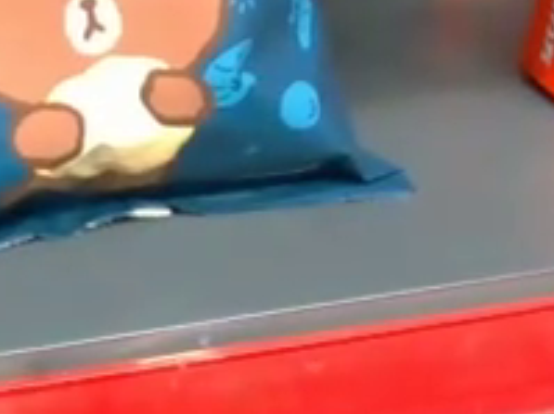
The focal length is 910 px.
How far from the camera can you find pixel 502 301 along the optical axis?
0.980 ft

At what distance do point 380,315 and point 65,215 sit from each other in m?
0.117

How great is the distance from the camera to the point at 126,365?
0.273m

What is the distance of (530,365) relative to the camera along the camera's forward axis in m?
0.304

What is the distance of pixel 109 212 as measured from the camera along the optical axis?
0.325m

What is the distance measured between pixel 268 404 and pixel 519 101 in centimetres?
18.7

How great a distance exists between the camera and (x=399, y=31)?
0.455 m

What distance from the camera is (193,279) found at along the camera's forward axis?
0.303 meters

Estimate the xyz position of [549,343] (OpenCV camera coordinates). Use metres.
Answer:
(0.087, 0.045, 0.304)

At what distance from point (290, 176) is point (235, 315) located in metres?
0.072

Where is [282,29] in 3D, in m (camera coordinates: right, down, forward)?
(0.000, -0.059, 0.313)

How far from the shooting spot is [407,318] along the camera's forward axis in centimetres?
29.1

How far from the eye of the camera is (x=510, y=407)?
1.005ft

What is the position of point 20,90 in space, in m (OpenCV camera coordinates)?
(-0.080, -0.036, 0.279)

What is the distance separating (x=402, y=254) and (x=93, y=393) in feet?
0.376

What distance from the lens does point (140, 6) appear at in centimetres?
28.4

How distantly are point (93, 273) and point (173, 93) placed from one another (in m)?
0.067

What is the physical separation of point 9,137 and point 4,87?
0.015m
